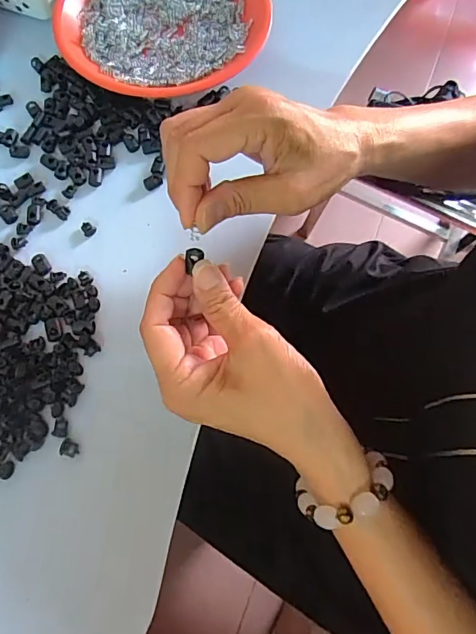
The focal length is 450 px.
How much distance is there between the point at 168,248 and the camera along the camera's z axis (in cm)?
34.3

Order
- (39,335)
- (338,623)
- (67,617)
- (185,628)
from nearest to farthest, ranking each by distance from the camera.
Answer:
(67,617)
(39,335)
(338,623)
(185,628)

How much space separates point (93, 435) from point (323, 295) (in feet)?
0.98

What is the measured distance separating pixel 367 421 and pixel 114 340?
22.8 centimetres

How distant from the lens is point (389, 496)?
26.0cm

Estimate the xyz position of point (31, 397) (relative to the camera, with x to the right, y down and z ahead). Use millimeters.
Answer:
(-135, 51, 293)

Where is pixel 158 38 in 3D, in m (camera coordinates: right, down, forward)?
(-0.072, -0.259, 0.378)

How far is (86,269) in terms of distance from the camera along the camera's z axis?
32.5cm

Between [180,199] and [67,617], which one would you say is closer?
[180,199]

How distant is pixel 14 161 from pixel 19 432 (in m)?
0.21

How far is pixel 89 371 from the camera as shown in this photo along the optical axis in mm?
306

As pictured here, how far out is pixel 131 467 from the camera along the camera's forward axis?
0.30 m

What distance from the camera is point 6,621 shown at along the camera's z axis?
0.862 ft

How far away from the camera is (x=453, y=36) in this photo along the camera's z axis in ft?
4.33

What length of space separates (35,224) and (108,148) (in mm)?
89

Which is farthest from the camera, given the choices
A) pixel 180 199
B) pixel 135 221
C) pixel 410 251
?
pixel 410 251

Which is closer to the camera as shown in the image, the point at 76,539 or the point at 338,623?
the point at 76,539

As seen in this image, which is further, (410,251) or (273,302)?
(410,251)

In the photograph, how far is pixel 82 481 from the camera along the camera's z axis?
29.0 centimetres

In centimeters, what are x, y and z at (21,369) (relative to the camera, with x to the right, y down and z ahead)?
(-14.5, 3.4, 29.5)

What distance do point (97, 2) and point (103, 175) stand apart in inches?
7.42

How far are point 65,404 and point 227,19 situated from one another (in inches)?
14.21

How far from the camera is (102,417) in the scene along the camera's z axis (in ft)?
0.99
